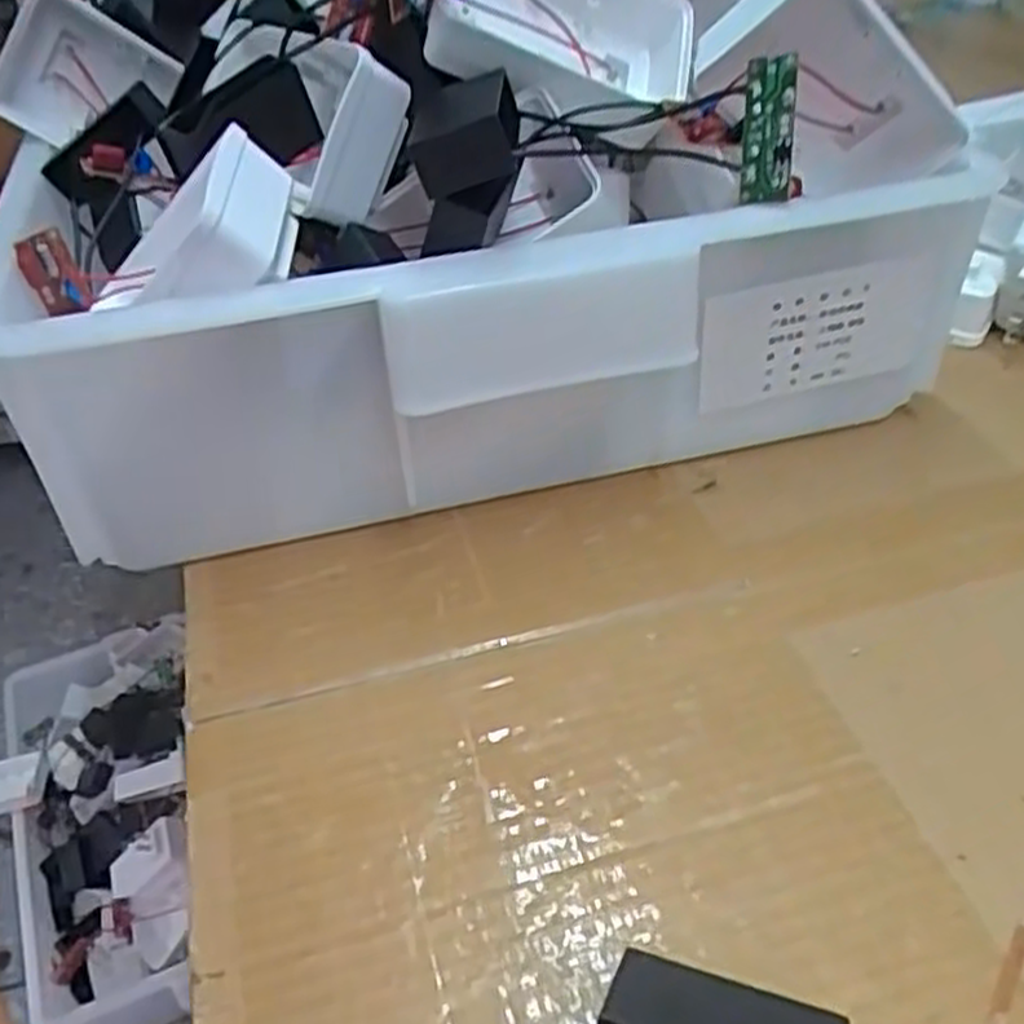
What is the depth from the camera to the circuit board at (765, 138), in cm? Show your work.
Edges: (772, 58), (763, 203)
Physical size parallel to the image plane ~ 4.6 cm
Size in pixels = sqrt((772 - 763)**2 + (203 - 58)**2) = 145 px
Focal length ~ 960 px
Distance from the camera = focal length * physical size / size in pixels = 960 * 4.6 / 145 = 30.5 cm
